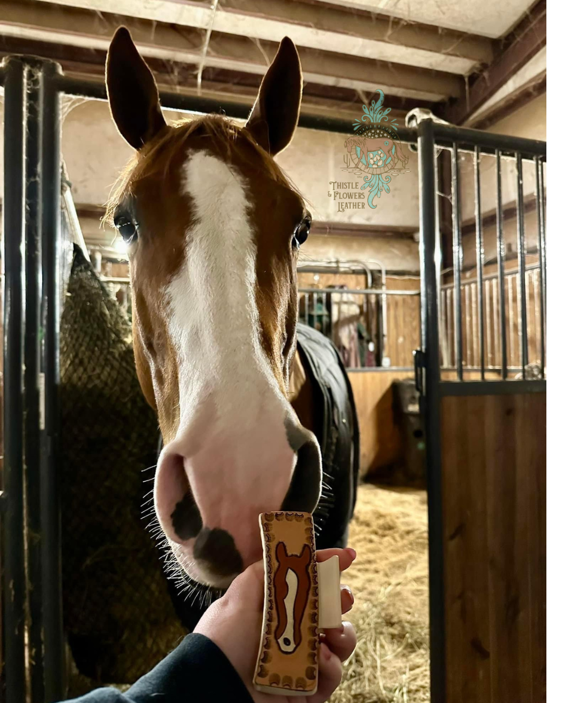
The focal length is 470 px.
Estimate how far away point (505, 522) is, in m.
1.218
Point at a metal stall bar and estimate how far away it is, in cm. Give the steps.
Position in the image: (457, 260)
Edges: (455, 142), (459, 380)
Size in the image = √((459 - 455)² + (380 - 142)²) = 238 px
Physical size ≈ 59.4 cm
Distance = focal length · physical size / size in the image = 470 · 59.4 / 238 = 117.3 cm
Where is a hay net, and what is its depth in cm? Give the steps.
Position in the image: (106, 493)
Edges: (67, 233), (124, 682)
Size in the image = √((124 - 67)² + (682 - 233)²) = 453 px
Physical size ≈ 117.8 cm
Distance = focal length · physical size / size in the image = 470 · 117.8 / 453 = 122.2 cm
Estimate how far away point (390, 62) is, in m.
1.210
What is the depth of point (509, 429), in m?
1.237
